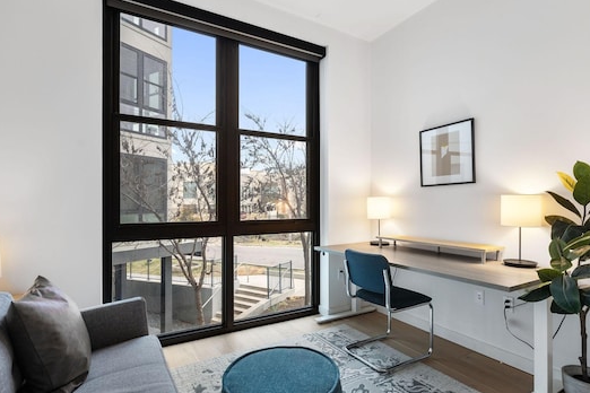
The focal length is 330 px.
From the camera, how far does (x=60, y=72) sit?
2314mm

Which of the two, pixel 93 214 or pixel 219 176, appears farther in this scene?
pixel 219 176

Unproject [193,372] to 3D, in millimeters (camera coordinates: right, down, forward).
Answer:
(-706, 1233, 2298)

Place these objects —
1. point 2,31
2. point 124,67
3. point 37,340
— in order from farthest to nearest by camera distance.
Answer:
point 124,67 → point 2,31 → point 37,340

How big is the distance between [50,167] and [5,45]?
81cm

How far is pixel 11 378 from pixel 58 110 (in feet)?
5.71

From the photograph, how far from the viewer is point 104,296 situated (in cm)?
251

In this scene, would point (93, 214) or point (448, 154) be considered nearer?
point (93, 214)

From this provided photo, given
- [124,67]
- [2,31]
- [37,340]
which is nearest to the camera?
[37,340]

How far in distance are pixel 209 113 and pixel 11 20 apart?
1381 millimetres

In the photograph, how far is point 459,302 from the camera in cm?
272

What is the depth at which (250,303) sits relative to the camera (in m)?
3.16

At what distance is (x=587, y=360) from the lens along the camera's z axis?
1.96 meters

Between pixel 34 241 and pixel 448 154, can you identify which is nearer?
pixel 34 241

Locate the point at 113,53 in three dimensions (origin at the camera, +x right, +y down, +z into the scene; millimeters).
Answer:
(-1387, -1093, 2565)

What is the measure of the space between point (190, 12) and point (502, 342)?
11.7 feet

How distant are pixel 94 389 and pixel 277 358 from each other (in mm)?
771

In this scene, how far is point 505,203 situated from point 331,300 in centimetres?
190

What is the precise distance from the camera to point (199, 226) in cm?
286

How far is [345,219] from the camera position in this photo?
3498mm

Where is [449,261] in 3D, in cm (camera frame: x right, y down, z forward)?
(118, 50, 246)

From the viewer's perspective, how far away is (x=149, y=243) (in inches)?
107

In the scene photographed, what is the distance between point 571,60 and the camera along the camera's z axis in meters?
2.09
